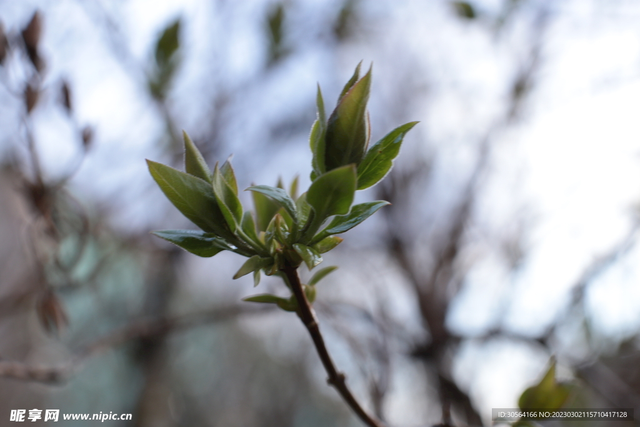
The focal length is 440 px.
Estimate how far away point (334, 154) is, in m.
0.09
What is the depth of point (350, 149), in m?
0.09
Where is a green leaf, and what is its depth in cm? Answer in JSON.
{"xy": [349, 127], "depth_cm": 9.0}
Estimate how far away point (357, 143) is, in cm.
9.0
